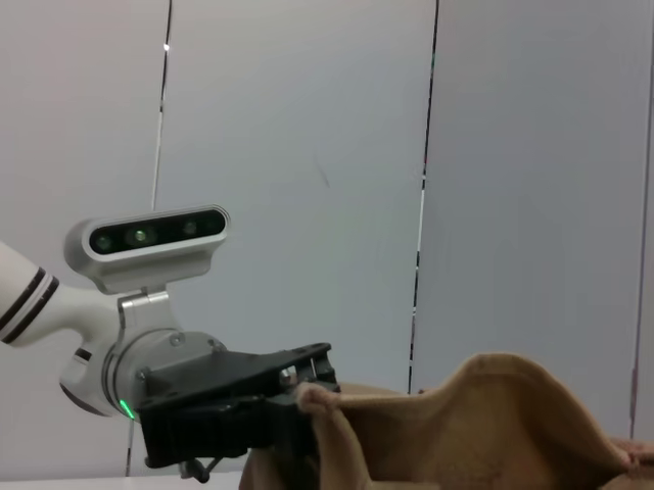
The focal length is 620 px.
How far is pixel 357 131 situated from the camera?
921 millimetres

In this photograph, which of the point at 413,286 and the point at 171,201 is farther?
the point at 413,286

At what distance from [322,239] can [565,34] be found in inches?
16.20

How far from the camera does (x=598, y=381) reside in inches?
25.23

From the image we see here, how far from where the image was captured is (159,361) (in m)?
0.32

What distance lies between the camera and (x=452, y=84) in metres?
0.93

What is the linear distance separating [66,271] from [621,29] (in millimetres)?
696

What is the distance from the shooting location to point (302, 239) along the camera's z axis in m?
0.89

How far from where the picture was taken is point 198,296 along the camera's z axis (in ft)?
2.75

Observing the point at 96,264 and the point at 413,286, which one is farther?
the point at 413,286

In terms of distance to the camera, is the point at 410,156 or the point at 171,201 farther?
the point at 410,156

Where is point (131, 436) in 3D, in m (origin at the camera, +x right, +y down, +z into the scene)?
(-0.264, 0.248, 0.815)

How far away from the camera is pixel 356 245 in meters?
0.92

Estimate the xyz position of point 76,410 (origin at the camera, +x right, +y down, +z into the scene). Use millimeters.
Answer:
(-323, 206, 783)

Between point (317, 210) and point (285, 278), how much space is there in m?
0.11

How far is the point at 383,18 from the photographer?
936mm

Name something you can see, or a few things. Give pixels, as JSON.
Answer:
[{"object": "bag", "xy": [489, 418]}]

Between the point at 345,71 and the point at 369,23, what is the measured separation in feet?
0.27
